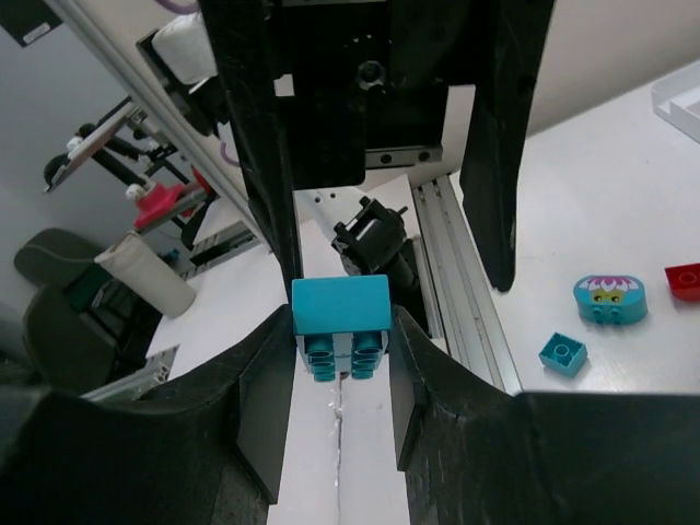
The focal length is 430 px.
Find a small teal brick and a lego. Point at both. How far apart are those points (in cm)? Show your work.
Small teal brick: pixel (562, 354), depth ≈ 42.6 cm
Lego: pixel (610, 300), depth ≈ 41.6 cm
Difference in the image plane ≈ 7.0 cm
Depth difference = 42.6 - 41.6 = 1.0 cm
Distance = sqrt(difference in the image plane^2 + depth difference^2) = sqrt(7.0^2 + 1.0^2) = 7.1 cm
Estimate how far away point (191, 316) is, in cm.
87.2
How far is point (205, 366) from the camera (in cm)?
9.0
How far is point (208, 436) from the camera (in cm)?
6.1
